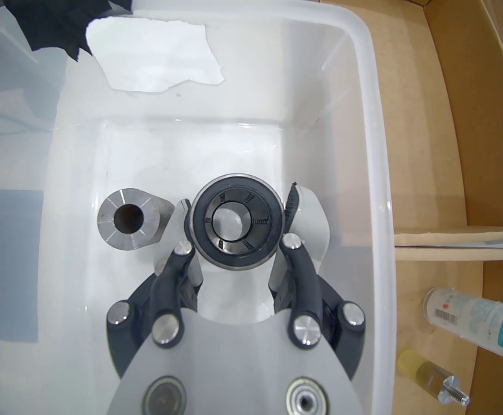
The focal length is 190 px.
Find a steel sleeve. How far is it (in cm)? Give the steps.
Position in the image: (127, 223)
Edges: (119, 249), (144, 191)
Span in the image = √((144 - 119)² + (249 - 191)²) = 63 px
True span ≈ 3.7 cm
Depth = focal length · true span / span in the image = 190 · 3.7 / 63 = 11.2 cm
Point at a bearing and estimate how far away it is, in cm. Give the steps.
Position in the image: (237, 251)
Edges: (236, 173), (236, 270)
Span in the image = 270 - 173 = 97 px
True span ≈ 4.9 cm
Depth = focal length · true span / span in the image = 190 · 4.9 / 97 = 9.6 cm
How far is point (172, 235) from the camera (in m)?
0.099
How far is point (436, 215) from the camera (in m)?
0.185
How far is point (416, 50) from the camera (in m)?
0.206
